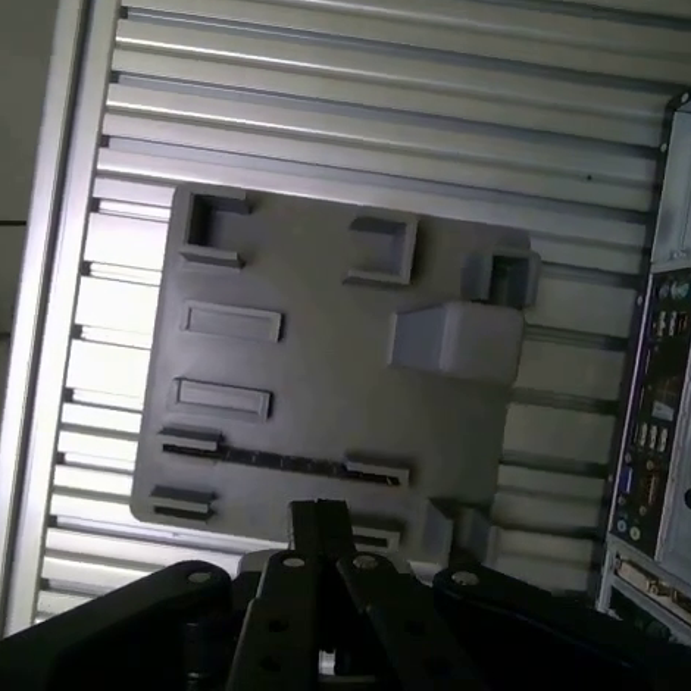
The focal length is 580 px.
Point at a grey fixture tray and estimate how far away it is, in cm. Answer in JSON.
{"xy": [287, 396], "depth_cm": 34.8}
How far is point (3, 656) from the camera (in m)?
0.083
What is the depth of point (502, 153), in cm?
35.1
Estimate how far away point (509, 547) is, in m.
0.355
